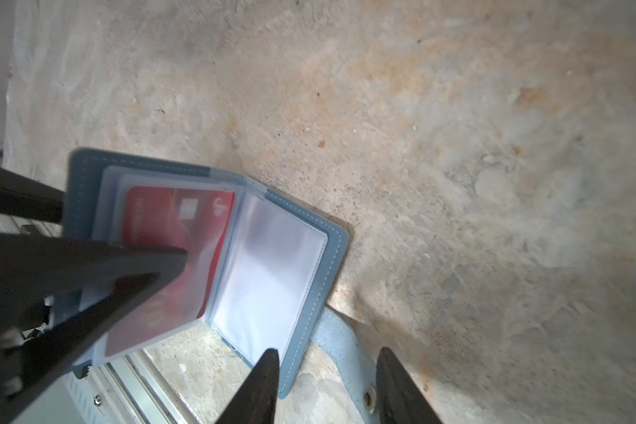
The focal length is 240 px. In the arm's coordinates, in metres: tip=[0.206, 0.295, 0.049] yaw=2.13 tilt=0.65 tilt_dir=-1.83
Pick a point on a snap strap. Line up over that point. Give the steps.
Snap strap: pixel (346, 350)
Going straight down, the gripper lands at: (351, 329)
Offset right in the picture ≈ -0.003 m
Offset up in the picture ≈ -0.010 m
Picture right, in the arm's axes = (cos(yaw), sin(yaw)) = (cos(2.13), sin(2.13)) = (-0.531, 0.848)
Picture up, in the arm's axes = (-sin(yaw), cos(yaw)) = (-0.848, -0.531)
Move = offset right * picture right + offset up * picture up = -0.003 * (-0.531, 0.848) + (-0.010) * (-0.848, -0.531) = (0.010, 0.003) m
Target = tip + move = (0.206, 0.295) + (0.010, 0.003) = (0.216, 0.298) m
Length of the move = sqrt(0.010^2 + 0.003^2) = 0.010 m
Already lined up (within 0.02 m)? 0.010 < 0.02, so yes
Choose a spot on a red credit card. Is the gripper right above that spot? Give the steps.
Red credit card: pixel (177, 222)
Going straight down, the gripper lands at: (351, 329)
Offset right in the picture ≈ -0.076 m
Offset up in the picture ≈ 0.051 m
Picture right, in the arm's axes = (cos(yaw), sin(yaw)) = (cos(2.13), sin(2.13)) = (-0.531, 0.848)
Picture up, in the arm's axes = (-sin(yaw), cos(yaw)) = (-0.848, -0.531)
Move = offset right * picture right + offset up * picture up = -0.076 * (-0.531, 0.848) + 0.051 * (-0.848, -0.531) = (-0.003, -0.092) m
Target = tip + move = (0.206, 0.295) + (-0.003, -0.092) = (0.203, 0.203) m
Length of the move = sqrt((-0.003)^2 + (-0.092)^2) = 0.092 m
Lined up (within 0.02 m)? 0.092 >= 0.02, so no
